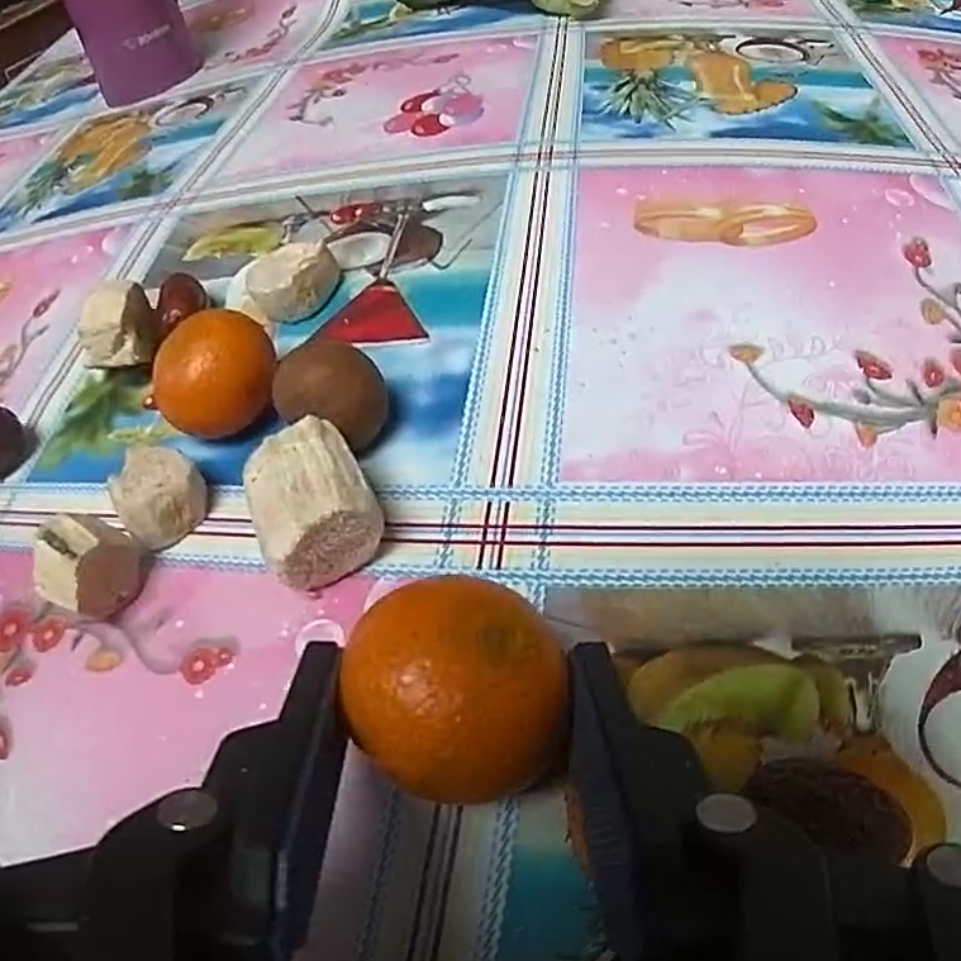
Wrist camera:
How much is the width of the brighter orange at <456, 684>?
3.3 centimeters

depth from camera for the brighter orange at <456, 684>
10.3 centimeters

